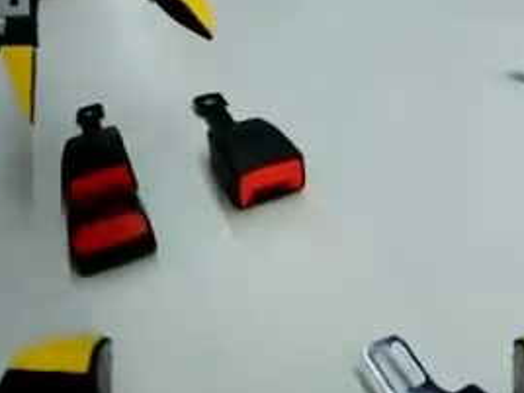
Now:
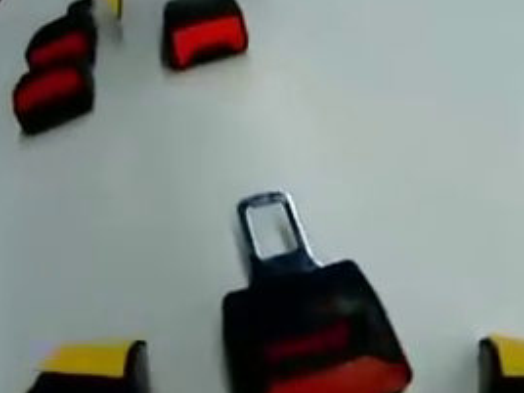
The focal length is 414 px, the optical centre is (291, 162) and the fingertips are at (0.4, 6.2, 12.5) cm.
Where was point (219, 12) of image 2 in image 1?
[281, 153]
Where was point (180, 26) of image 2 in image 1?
[247, 168]
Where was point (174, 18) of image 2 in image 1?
[234, 156]
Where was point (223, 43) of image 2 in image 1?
[283, 183]
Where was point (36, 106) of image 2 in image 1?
[102, 250]
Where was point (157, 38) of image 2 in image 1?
[203, 169]
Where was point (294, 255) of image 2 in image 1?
[423, 386]
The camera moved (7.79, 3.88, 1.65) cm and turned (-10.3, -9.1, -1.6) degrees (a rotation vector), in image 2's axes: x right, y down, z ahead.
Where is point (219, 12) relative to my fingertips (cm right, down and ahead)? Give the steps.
Same point in image 1: (281, 153)
Lens distortion: small
Without the rotation = (281, 153) rotated by (10.3, 9.1, 1.6) degrees = (349, 78)
Parallax in x = 349 − 219 = 130 px
Pixels from centre = 349 − 291 = 58 px
Depth = (focal length × move right − pixels from centre × move ahead) ÷ parallax = (414 × 7.79 − 58 × 1.65) ÷ 130 = (3225.06 − 95.7) ÷ 130 = 3129.36 ÷ 130 = 24.1 cm
Right of the camera ≈ -4.4 cm
Down from the camera ≈ -9.3 cm
From the fingertips = (right, down, depth) − fingertips = (-4.4, -9.3, 24.1) − (0.4, 6.2, 12.5) = (-4.8, -15.5, 11.6) cm
Would closing now pinch that exact spot? no
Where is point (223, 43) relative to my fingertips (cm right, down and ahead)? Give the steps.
Same point in image 1: (283, 183)
Lens distortion: small
Without the rotation = (283, 183) rotated by (10.3, 9.1, 1.6) degrees = (350, 109)
Parallax in x = 350 − 223 = 127 px
Pixels from centre = 350 − 291 = 59 px
Depth = (focal length × move right − pixels from centre × move ahead) ÷ parallax = (414 × 7.79 − 59 × 1.65) ÷ 127 = (3225.06 − 97.35) ÷ 127 = 3127.71 ÷ 127 = 24.6 cm
Right of the camera ≈ -4.2 cm
Down from the camera ≈ -7.3 cm
From the fingertips = (right, down, depth) − fingertips = (-4.2, -7.3, 24.6) − (0.4, 6.2, 12.5) = (-4.6, -13.5, 12.1) cm
Would closing now pinch that exact spot? no
